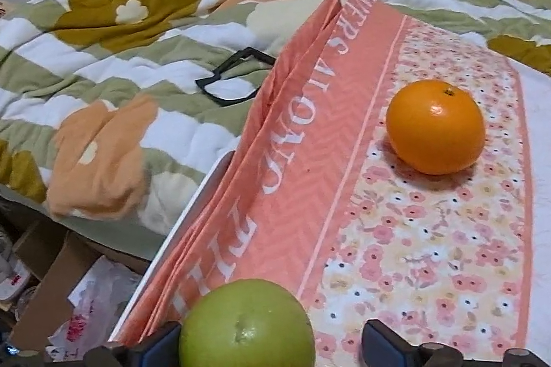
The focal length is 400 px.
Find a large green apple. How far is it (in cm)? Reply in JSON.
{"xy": [247, 356], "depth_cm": 12.7}
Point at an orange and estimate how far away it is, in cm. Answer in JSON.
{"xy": [435, 123], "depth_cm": 18.9}
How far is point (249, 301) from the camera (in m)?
0.136
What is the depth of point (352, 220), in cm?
20.5
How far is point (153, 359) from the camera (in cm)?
11.8
